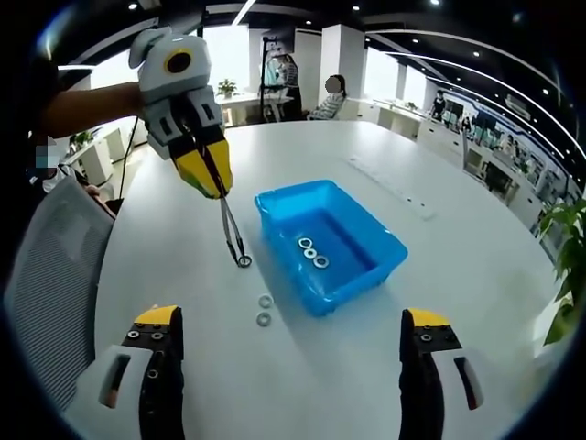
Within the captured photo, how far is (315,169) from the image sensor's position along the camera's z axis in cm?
43.4

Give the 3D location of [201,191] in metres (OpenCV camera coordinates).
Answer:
(-0.079, -0.028, 0.151)

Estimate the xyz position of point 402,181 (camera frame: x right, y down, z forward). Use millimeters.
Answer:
(272, -108, 425)

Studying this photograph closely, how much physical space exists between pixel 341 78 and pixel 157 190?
82.03 inches

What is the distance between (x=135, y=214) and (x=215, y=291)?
26.9 centimetres

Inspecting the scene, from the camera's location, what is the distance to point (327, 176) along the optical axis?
0.410 meters

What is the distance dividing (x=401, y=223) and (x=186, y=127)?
1.123 ft

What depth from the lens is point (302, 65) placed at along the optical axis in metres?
3.063

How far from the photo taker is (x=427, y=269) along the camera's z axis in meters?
0.228

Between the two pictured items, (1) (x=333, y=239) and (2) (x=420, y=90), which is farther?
(2) (x=420, y=90)

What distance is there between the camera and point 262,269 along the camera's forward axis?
0.741 ft

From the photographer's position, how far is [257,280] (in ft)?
0.701

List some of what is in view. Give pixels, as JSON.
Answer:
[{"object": "tweezers", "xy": [229, 225]}]

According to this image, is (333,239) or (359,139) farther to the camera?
(359,139)

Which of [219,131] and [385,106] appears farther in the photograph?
[385,106]

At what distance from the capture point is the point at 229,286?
206 mm

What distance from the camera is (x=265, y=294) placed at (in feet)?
0.661

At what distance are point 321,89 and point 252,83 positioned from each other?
157.3 centimetres
